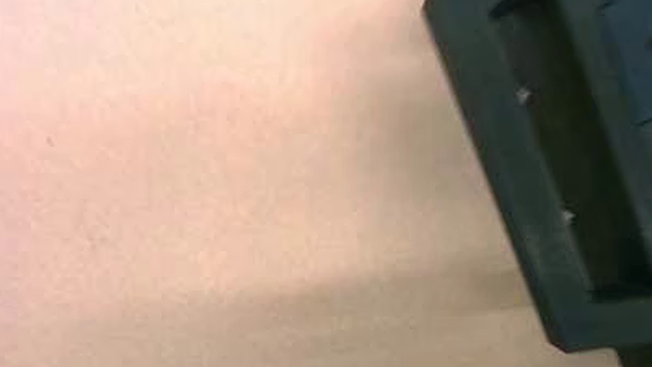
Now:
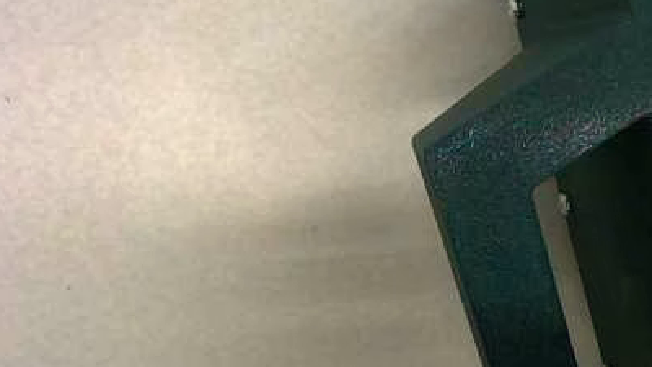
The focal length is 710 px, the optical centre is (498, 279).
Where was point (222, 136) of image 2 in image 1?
[293, 77]
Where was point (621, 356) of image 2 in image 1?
[566, 168]
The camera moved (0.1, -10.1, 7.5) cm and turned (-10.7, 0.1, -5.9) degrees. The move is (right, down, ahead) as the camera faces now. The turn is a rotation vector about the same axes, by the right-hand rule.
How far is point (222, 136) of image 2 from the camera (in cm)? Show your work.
In image 1: (293, 77)
Lens distortion: small
Corrected for the turn = (293, 77) rotated by (10.7, -0.1, 5.9) degrees = (306, -99)
Shift in y = -99 - 136 = -235 px
Pixels from centre = -99 - 279 = -378 px
Depth = (focal length * move down - pixels from centre * move ahead) / shift = (710 * (-10.1) - (-378) * 7.5) / (-235) = (-7171 - (-2835)) / (-235) = -4336 / (-235) = 18.5 cm
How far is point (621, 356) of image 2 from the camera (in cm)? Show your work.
In image 1: (566, 168)
Lens distortion: small
Corrected for the turn = (566, 168) rotated by (10.7, -0.1, 5.9) degrees = (587, 35)
Shift in y = 35 - 356 = -321 px
Pixels from centre = 35 - 279 = -244 px
Depth = (focal length * move down - pixels from centre * move ahead) / shift = (710 * (-10.1) - (-244) * 7.5) / (-321) = (-7171 - (-1830)) / (-321) = -5341 / (-321) = 16.6 cm
